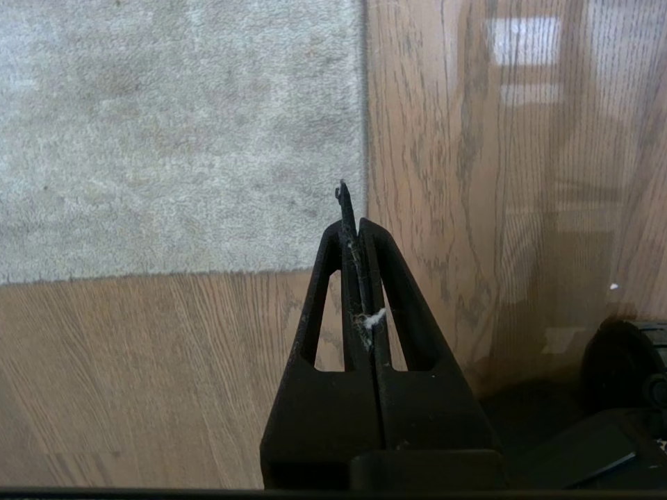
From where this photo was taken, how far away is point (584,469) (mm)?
about 336 mm

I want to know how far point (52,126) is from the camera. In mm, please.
about 433 mm

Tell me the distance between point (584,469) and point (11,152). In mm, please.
about 593 mm

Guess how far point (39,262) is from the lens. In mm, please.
about 498 mm

